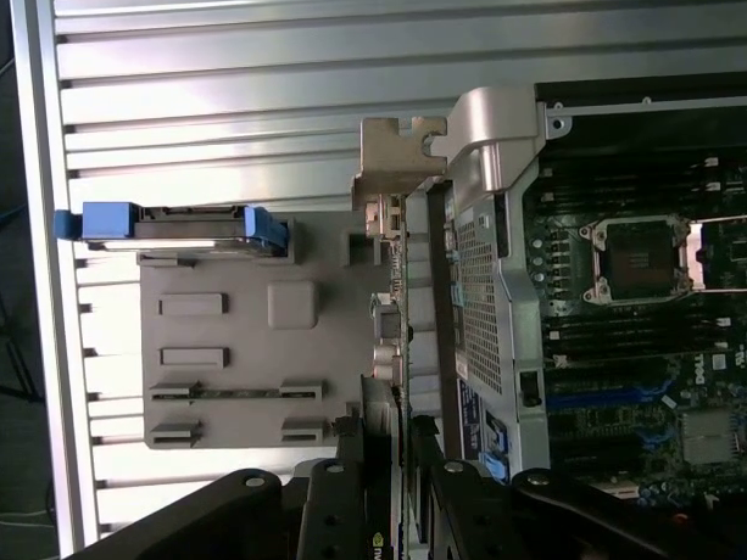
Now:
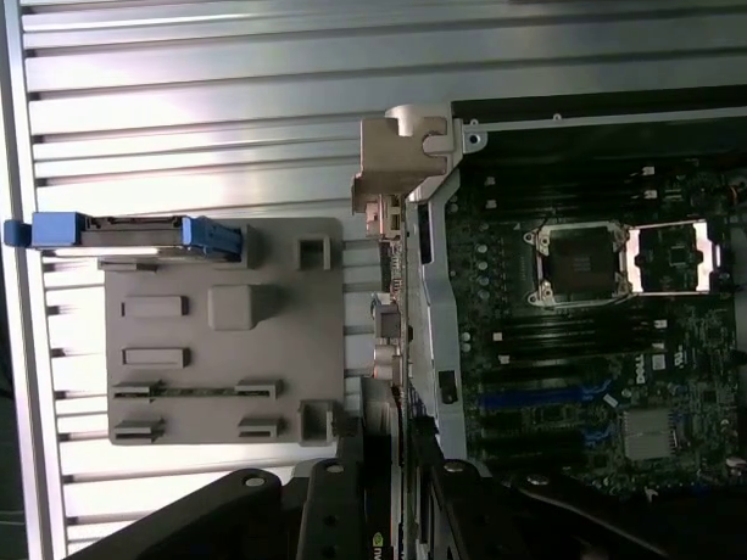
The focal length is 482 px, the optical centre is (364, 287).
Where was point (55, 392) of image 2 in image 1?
[88, 394]
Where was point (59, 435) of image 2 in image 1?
[91, 438]
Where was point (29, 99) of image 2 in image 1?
[61, 87]
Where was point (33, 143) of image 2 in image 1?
[65, 133]
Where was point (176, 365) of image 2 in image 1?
[215, 366]
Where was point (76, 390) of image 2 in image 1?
[108, 391]
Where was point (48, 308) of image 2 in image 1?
[80, 306]
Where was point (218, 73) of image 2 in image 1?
[259, 60]
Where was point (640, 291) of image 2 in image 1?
[701, 288]
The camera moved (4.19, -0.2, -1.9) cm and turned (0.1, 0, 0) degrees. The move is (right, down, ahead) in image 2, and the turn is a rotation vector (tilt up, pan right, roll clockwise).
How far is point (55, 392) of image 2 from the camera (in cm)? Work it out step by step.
Same point in image 1: (88, 394)
Lens distortion: small
Without the rotation = (88, 394) rotated by (-0.1, 0, 0) degrees = (88, 395)
Disparity in x = 88 - 55 = 33 px
Pixels from centre = 88 - 364 = -276 px
Depth = (focal length * move right - pixels from centre * move ahead) / disparity = (482 * 4.19 - (-276) * (-1.9)) / 33 = (2019.58 - 524.4) / 33 = 1495.18 / 33 = 45.3 cm
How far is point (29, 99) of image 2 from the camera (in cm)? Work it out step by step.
Same point in image 1: (61, 87)
Lens distortion: small
Without the rotation = (61, 87) rotated by (-0.1, 0, 0) degrees = (61, 88)
Disparity in x = 61 - 29 = 32 px
Pixels from centre = 61 - 364 = -303 px
Depth = (focal length * move right - pixels from centre * move ahead) / disparity = (482 * 4.19 - (-303) * (-1.9)) / 32 = (2019.58 - 575.7) / 32 = 1443.88 / 32 = 45.1 cm
